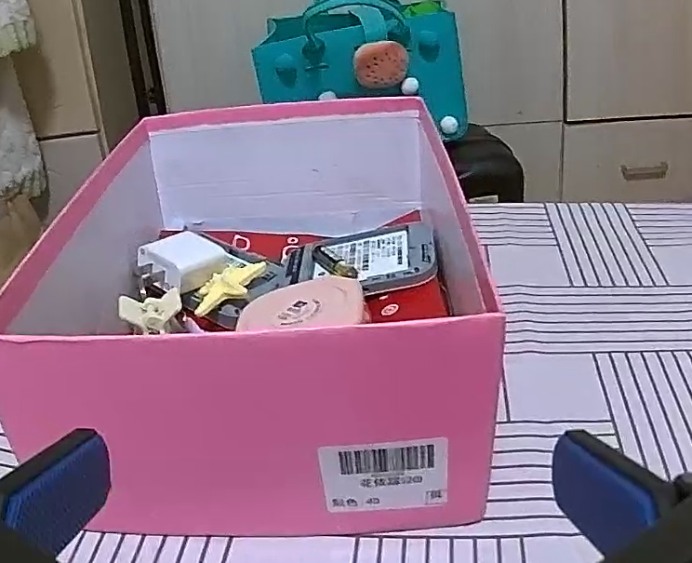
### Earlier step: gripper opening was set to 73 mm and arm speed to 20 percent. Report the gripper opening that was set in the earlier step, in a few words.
73 mm

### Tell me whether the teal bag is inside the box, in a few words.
No, it's behind the box.

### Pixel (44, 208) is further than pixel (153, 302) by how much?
96 cm

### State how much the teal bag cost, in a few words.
Can't tell from the photo.

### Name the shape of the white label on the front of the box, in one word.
Rectangular

